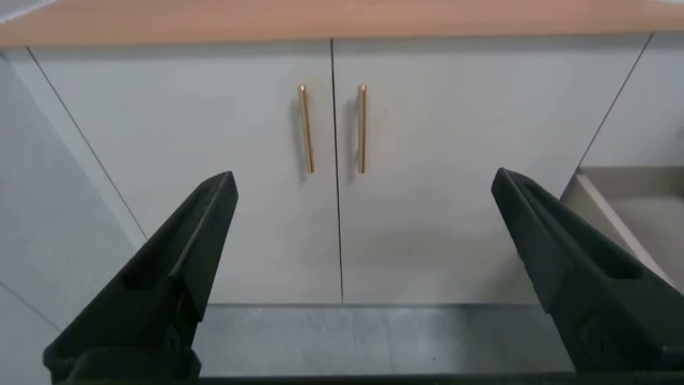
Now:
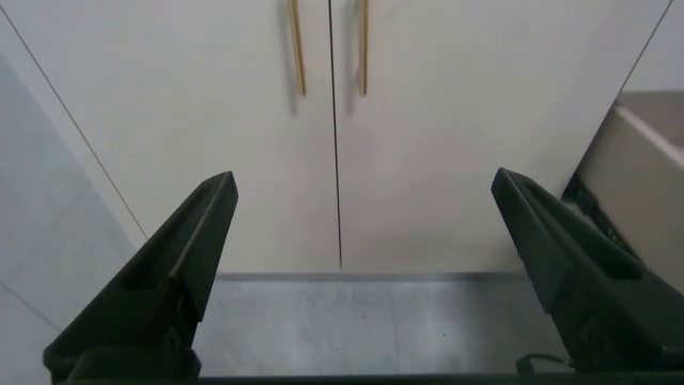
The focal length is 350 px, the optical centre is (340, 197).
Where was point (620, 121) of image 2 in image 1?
[579, 188]
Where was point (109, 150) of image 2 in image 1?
[142, 208]
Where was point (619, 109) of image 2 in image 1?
[579, 177]
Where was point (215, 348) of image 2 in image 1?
[226, 369]
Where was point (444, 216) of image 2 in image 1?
[433, 259]
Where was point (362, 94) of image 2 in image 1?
[361, 172]
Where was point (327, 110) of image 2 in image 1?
[331, 180]
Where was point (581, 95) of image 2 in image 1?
[548, 169]
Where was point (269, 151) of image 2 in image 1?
[281, 209]
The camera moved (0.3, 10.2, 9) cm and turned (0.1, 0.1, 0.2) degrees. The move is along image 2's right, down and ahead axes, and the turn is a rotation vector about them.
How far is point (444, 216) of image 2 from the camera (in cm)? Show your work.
In image 1: (433, 259)
Lens distortion: small
With the camera's turn undone = (433, 259) rotated by (-0.1, -0.1, -0.2) degrees = (433, 259)
Shift in y = 259 - 216 = 43 px
Pixels from centre = 259 - 197 = 62 px
Depth = (focal length * move down - pixels from centre * move ahead) / shift = (350 * 10.2 - 62 * 9) / 43 = (3570 - 558) / 43 = 3012 / 43 = 70.0 cm
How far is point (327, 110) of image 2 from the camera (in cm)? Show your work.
In image 1: (331, 180)
Lens distortion: small
With the camera's turn undone = (331, 180) rotated by (-0.1, -0.1, -0.2) degrees = (330, 181)
Shift in y = 181 - 110 = 71 px
Pixels from centre = 181 - 197 = -16 px
Depth = (focal length * move down - pixels from centre * move ahead) / shift = (350 * 10.2 - (-16) * 9) / 71 = (3570 - (-144)) / 71 = 3714 / 71 = 52.3 cm
